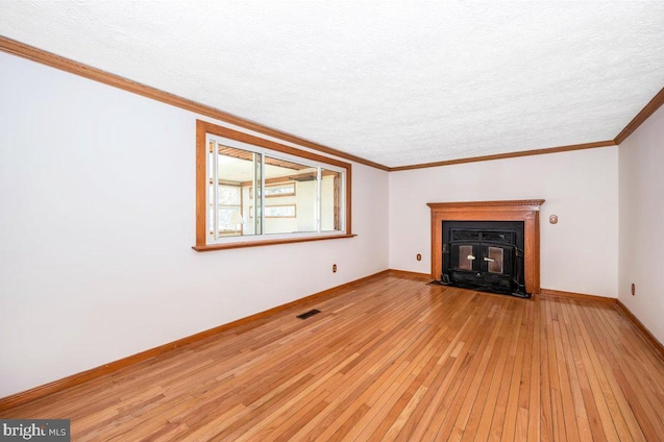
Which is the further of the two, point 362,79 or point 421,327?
point 421,327

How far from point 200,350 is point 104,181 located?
1.65m

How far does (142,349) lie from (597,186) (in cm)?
589

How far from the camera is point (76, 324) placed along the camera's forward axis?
2058mm

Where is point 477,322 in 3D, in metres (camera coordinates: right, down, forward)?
(1.70, 1.18, 3.25)

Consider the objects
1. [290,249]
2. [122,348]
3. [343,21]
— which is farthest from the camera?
[290,249]

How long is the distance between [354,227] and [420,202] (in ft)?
5.01

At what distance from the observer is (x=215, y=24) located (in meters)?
1.56

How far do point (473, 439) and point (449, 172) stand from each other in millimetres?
4462

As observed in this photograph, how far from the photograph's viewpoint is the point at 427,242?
5440mm

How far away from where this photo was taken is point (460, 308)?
12.3 ft

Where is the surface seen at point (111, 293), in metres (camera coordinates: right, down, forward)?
(-1.75, 0.58, 2.21)

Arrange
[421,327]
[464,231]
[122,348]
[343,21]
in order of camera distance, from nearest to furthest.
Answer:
[343,21]
[122,348]
[421,327]
[464,231]

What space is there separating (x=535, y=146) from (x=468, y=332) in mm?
3043

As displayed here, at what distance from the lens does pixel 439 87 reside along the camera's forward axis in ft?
7.63

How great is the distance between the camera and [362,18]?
1.50 metres

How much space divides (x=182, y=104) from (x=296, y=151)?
1549 millimetres

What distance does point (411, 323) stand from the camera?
322cm

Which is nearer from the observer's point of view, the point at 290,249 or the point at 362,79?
the point at 362,79

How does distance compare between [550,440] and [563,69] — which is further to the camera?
[563,69]

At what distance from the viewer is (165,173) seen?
2.52m

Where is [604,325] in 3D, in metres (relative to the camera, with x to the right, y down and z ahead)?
(3.06, 1.18, 3.14)

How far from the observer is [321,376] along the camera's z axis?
2.17 m
